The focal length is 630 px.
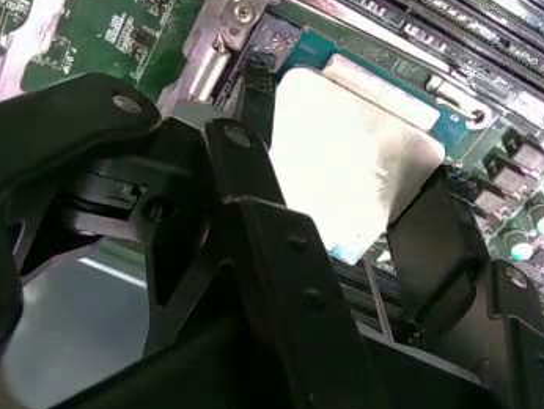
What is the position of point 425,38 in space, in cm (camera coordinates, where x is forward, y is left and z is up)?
(18.5, -4.6, 5.0)

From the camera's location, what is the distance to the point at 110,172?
100 mm

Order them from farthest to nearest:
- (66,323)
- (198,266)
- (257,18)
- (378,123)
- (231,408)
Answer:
1. (66,323)
2. (257,18)
3. (378,123)
4. (198,266)
5. (231,408)

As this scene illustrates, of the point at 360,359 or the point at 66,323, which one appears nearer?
the point at 360,359

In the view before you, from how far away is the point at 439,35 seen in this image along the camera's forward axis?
183 millimetres

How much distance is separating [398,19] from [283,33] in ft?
0.112

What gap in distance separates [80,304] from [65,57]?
8.7cm

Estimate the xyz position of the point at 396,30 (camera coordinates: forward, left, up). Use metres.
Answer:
(0.184, -0.037, 0.052)

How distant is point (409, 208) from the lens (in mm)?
154

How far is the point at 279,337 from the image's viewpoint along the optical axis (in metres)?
0.070

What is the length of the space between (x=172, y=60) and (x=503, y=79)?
0.104 m

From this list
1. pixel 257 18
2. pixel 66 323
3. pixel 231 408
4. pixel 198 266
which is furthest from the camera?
pixel 66 323

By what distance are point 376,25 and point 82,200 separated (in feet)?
0.377

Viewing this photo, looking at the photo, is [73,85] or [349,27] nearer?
[73,85]

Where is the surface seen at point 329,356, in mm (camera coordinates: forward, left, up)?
(70, -6, -17)

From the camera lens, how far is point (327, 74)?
13.7 cm

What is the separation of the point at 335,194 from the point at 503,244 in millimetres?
103

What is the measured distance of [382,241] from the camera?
0.232 m

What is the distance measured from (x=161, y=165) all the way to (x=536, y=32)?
131 millimetres

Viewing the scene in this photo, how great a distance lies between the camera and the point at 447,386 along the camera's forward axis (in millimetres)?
86

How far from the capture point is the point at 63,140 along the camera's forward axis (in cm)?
8.9

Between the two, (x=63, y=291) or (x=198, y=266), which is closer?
(x=198, y=266)

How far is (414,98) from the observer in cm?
14.1
